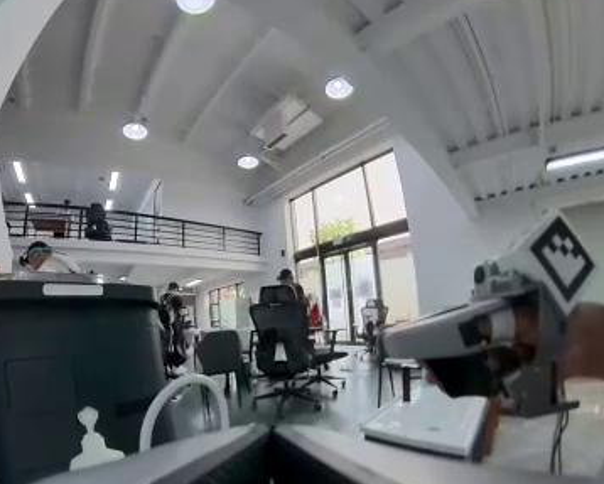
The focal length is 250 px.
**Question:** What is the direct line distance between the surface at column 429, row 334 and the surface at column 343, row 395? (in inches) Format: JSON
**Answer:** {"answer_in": 112.0}

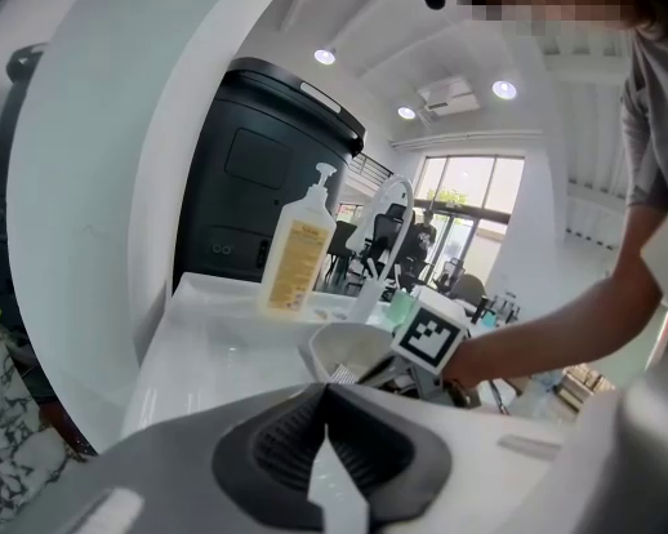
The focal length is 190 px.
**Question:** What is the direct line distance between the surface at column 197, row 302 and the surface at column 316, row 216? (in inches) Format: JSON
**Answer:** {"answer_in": 10.7}

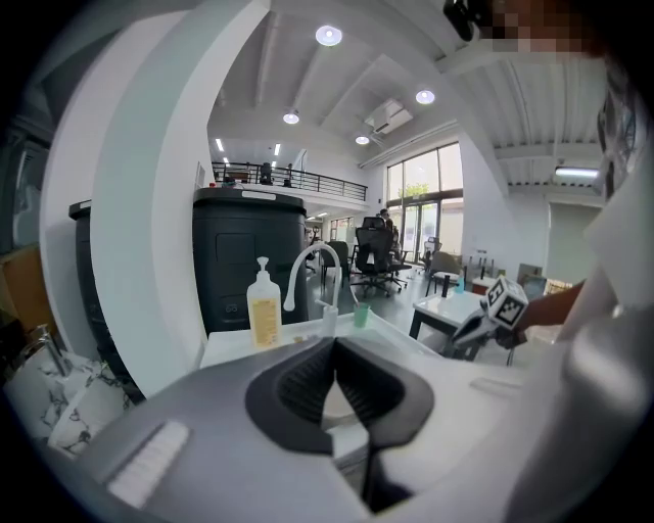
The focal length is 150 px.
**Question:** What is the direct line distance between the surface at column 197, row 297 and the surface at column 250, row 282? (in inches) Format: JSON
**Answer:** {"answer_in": 8.8}

